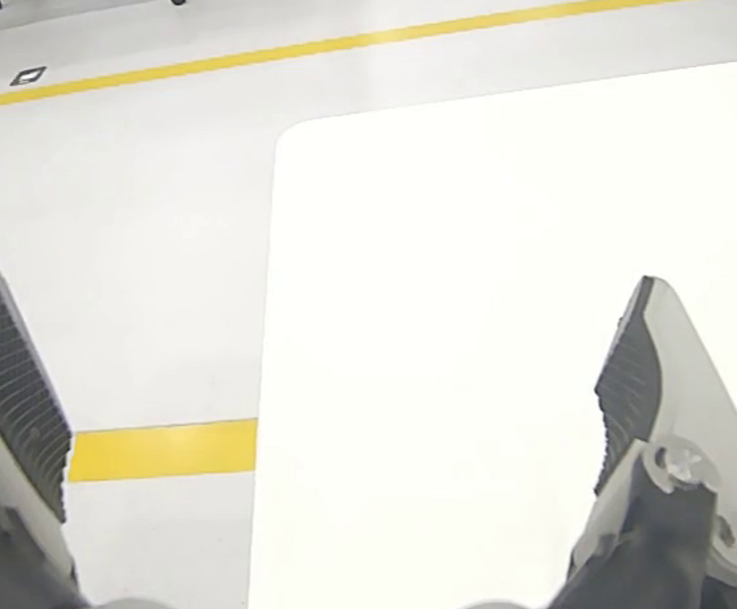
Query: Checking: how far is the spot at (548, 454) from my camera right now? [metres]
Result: approx. 0.31 m
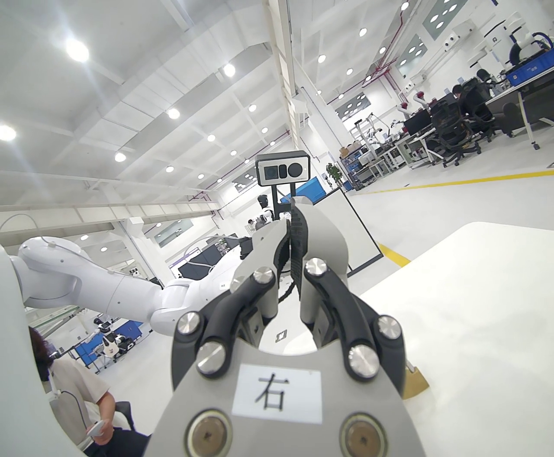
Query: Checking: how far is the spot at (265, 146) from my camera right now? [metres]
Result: approx. 6.80 m
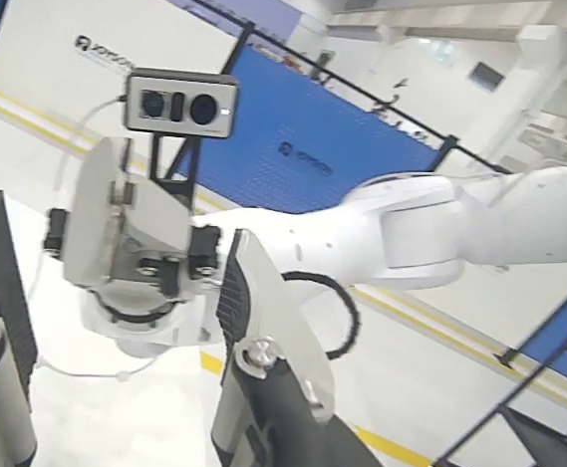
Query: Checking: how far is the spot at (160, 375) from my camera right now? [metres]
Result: approx. 0.59 m
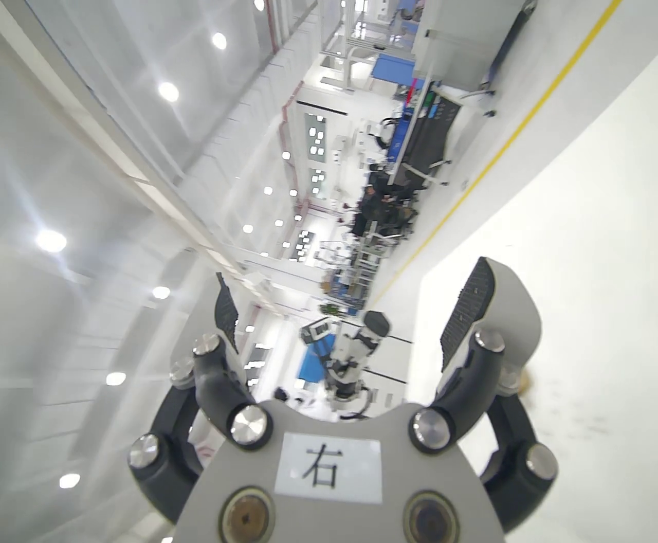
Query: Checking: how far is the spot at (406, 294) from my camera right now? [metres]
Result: approx. 3.51 m
